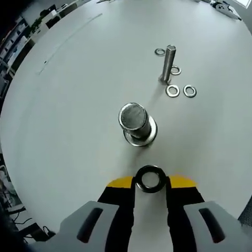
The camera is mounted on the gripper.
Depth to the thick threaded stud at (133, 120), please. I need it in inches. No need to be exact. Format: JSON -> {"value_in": 3}
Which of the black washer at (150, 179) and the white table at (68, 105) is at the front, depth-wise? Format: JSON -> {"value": "black washer"}
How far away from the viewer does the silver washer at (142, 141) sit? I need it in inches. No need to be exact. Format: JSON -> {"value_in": 5}
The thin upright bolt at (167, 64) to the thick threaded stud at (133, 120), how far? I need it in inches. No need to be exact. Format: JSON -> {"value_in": 3}
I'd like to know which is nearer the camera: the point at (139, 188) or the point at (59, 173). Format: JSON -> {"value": "point at (139, 188)"}
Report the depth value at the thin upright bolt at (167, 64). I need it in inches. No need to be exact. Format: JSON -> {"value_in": 4}
